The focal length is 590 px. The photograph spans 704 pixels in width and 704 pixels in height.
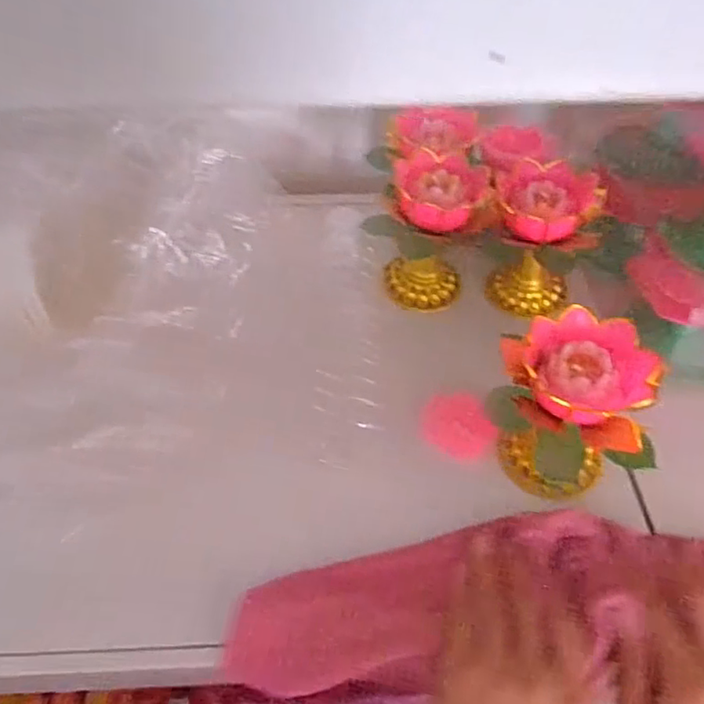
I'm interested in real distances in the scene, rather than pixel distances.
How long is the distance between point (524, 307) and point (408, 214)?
0.407 feet

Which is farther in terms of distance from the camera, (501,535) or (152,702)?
(152,702)

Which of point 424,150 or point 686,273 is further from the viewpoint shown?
point 424,150

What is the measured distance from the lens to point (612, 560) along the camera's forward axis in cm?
32.4

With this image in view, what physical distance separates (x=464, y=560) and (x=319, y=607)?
8.5cm

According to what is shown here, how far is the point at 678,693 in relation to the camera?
0.950ft

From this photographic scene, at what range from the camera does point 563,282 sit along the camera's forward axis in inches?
18.82

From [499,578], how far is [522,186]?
26.4 centimetres

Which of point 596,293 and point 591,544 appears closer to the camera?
point 591,544

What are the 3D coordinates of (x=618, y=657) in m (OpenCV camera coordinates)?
(0.133, 0.153, 0.298)

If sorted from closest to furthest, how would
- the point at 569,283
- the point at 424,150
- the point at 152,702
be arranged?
the point at 424,150, the point at 569,283, the point at 152,702

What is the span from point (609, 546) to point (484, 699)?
4.20 inches

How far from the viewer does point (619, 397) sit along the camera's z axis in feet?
1.048

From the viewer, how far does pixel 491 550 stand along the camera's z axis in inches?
13.24

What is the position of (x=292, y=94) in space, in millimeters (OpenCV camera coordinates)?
(-56, -240, 553)

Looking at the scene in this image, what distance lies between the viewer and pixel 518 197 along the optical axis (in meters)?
0.416

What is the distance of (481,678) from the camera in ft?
0.968

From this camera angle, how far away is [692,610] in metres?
0.303

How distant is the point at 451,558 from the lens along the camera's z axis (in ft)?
1.108

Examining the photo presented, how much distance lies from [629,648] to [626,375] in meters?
0.138

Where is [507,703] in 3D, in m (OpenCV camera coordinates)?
(0.075, 0.170, 0.287)

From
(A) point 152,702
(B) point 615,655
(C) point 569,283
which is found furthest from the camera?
(A) point 152,702
